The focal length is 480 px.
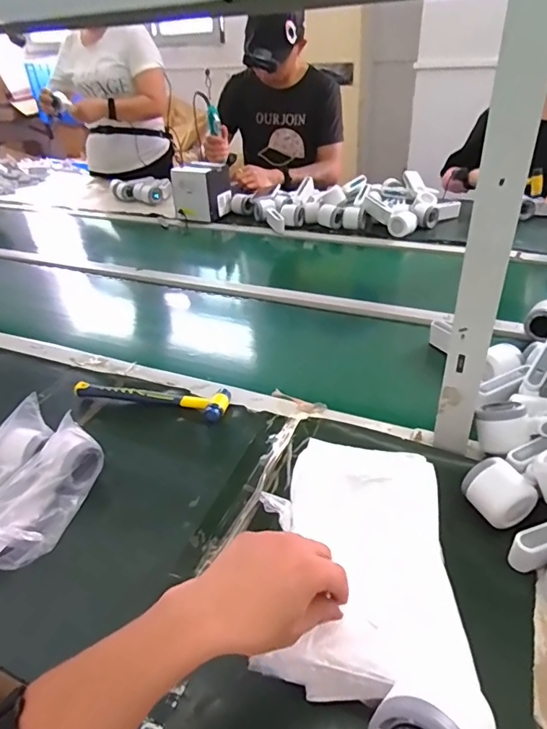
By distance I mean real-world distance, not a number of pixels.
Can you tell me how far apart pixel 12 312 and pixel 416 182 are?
138.3cm

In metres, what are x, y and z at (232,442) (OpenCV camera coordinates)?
(-0.057, 0.107, 0.658)

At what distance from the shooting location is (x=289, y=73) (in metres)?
1.549

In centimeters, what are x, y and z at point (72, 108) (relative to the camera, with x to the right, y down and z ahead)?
(-71.1, -90.5, 170.2)

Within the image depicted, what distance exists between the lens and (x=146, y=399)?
0.726m

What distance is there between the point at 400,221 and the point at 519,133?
2.760 feet

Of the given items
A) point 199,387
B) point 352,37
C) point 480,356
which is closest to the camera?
point 480,356

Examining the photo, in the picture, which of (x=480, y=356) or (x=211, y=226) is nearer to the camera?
(x=480, y=356)

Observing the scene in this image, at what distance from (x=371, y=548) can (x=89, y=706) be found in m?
0.272

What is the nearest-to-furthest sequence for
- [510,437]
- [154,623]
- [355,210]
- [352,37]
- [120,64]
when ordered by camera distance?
[154,623] → [510,437] → [355,210] → [120,64] → [352,37]

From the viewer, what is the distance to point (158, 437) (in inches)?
26.39

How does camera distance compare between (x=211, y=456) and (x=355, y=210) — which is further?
(x=355, y=210)

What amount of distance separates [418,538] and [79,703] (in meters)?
0.317

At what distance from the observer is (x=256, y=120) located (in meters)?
1.673

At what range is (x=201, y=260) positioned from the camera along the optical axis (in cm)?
158.5

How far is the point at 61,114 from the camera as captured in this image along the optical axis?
174.3 centimetres

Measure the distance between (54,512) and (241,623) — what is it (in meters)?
0.340

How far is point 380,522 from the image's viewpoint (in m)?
0.485

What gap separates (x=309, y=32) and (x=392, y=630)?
8.155ft

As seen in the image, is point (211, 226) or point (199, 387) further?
point (211, 226)

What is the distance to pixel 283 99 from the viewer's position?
163.9 cm

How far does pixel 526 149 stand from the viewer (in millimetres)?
408

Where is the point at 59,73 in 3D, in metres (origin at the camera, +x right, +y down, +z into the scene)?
(-0.811, -1.104, 1.824)
